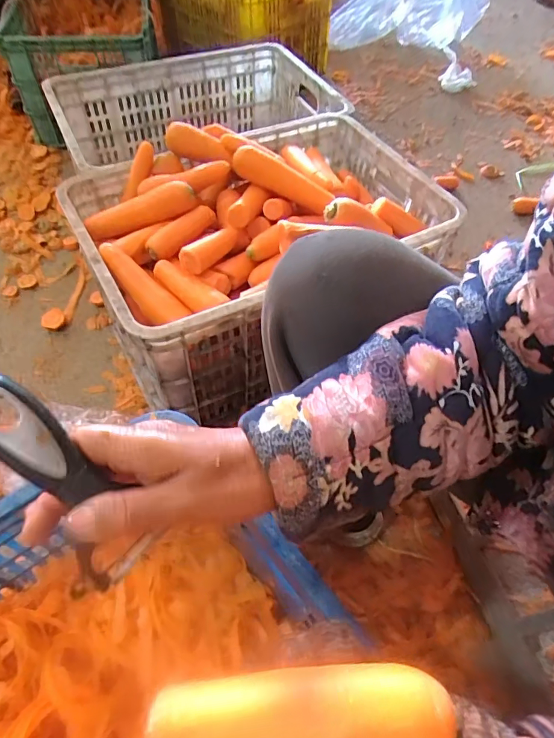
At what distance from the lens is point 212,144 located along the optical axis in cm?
68.2

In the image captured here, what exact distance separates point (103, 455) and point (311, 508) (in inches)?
4.39

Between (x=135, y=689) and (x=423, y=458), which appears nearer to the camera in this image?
(x=423, y=458)

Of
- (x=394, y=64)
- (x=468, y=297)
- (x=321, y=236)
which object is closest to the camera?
(x=468, y=297)

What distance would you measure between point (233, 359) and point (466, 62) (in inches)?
60.45

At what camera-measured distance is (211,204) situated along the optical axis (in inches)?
28.87

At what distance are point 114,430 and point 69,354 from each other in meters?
0.659

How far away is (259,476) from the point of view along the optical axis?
0.769 feet

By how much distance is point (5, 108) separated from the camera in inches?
47.67

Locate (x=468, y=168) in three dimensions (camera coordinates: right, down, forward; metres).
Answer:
(0.517, -0.542, 1.230)

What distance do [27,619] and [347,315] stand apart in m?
0.414

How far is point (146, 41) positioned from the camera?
37.35 inches

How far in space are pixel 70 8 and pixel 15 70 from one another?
193 millimetres

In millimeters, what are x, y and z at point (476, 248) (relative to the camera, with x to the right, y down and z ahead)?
(453, -274, 1033)

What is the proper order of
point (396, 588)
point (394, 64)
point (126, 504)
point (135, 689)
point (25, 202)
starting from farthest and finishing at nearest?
point (394, 64)
point (25, 202)
point (396, 588)
point (135, 689)
point (126, 504)

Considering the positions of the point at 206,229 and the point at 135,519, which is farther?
the point at 206,229

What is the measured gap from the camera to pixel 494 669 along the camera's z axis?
549 millimetres

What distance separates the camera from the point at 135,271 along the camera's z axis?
0.587 metres

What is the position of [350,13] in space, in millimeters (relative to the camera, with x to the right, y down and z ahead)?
(232, -1118, 1430)

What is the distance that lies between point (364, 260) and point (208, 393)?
1.277 feet

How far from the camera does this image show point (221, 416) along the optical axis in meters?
0.730

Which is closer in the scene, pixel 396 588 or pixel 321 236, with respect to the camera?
pixel 321 236

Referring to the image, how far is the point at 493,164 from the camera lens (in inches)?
49.30
